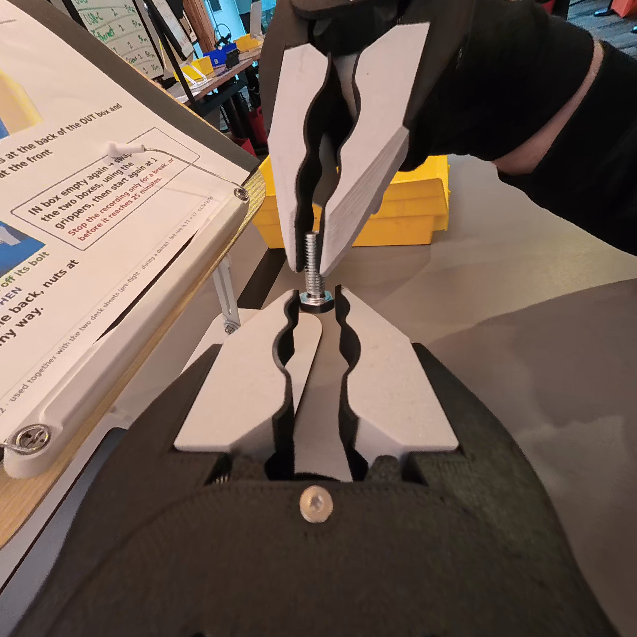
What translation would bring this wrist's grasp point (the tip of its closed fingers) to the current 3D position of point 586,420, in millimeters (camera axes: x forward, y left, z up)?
(63, -216, -98)

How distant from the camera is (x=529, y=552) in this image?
46 mm

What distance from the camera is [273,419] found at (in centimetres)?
6.9

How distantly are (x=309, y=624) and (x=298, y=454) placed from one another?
231 mm

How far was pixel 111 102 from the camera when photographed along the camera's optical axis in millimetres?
206

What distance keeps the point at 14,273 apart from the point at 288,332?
0.155 metres

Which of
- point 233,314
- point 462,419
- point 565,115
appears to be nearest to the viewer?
point 462,419

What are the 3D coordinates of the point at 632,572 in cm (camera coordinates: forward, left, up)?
(16.3, -19.2, -15.5)

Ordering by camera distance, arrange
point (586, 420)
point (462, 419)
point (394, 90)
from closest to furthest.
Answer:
point (462, 419), point (394, 90), point (586, 420)

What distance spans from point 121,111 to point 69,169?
73 millimetres

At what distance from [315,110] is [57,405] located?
17.1 cm

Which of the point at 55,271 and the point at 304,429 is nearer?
the point at 55,271

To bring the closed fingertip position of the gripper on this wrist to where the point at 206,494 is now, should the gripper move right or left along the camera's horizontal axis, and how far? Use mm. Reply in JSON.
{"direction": "left", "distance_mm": 21}

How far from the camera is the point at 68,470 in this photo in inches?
11.74

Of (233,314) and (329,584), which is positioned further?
(233,314)

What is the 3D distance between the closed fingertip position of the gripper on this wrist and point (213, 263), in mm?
97

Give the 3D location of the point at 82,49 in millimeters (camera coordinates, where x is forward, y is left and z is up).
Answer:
(209, 185, 210)

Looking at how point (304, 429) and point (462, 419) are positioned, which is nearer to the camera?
point (462, 419)

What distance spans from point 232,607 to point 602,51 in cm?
29.9

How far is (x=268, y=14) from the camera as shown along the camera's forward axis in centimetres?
455.6

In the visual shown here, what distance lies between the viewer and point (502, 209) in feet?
1.284

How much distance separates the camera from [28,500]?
116mm

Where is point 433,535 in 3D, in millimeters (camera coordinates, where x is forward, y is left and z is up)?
(45, -19, -37)

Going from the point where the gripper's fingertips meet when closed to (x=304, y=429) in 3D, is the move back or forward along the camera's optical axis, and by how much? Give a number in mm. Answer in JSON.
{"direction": "forward", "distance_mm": 113}

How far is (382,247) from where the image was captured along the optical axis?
403 millimetres

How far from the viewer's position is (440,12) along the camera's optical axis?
0.331ft

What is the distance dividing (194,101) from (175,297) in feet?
4.821
